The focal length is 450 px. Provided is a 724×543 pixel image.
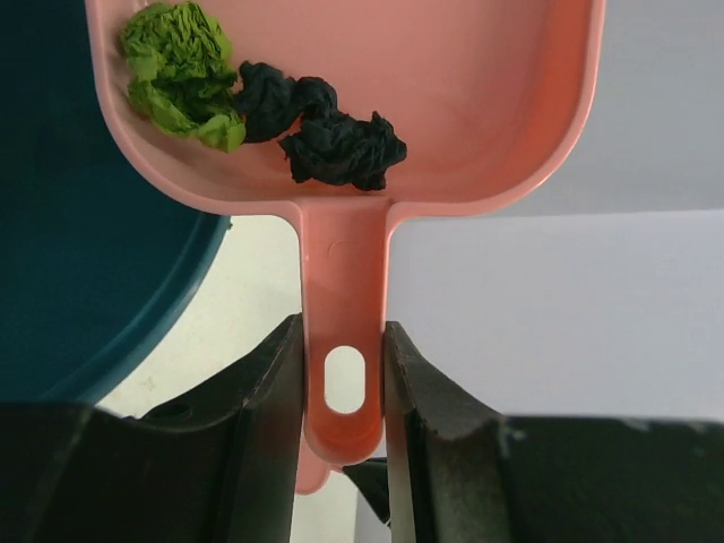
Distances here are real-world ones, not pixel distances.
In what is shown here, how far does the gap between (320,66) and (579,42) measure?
75 millimetres

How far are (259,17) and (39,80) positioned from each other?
0.142m

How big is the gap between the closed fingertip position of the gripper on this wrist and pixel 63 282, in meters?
0.111

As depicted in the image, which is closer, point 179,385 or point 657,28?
point 179,385

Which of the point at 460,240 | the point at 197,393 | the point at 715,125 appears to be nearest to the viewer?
the point at 197,393

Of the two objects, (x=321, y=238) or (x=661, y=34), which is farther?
(x=661, y=34)

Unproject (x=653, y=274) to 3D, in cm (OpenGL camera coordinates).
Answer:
(55.8, 0.4, -83.7)

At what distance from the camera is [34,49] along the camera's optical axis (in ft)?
0.679

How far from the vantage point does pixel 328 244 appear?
12.9 cm

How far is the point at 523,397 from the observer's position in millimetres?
890

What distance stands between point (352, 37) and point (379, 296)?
8.1 cm

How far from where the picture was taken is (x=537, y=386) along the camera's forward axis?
883mm

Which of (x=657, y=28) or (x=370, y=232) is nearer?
(x=370, y=232)

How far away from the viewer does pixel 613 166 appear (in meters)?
0.799

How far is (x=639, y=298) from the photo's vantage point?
0.839 meters

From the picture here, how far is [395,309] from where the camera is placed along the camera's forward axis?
1.034 metres

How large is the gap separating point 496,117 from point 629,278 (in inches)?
33.60

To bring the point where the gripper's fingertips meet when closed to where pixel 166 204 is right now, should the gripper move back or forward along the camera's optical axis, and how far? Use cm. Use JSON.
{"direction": "forward", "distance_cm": 3.0}

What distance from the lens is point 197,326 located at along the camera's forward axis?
0.531 metres

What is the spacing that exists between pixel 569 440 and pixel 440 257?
1.001 metres

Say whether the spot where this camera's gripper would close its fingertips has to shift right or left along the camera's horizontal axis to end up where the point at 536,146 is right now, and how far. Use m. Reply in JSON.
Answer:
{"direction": "right", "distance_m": 0.059}

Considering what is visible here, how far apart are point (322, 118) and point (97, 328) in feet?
0.331

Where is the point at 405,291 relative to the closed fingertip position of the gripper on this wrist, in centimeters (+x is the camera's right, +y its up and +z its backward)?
(11.1, -1.7, -88.5)

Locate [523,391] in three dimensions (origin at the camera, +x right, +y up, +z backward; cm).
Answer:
(32.9, -23.2, -89.2)

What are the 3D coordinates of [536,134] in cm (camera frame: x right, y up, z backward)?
(5.5, 4.4, -13.7)

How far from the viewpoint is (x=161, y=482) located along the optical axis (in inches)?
1.86

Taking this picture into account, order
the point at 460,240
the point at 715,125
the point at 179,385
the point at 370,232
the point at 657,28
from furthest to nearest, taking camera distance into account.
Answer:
the point at 460,240, the point at 715,125, the point at 657,28, the point at 179,385, the point at 370,232
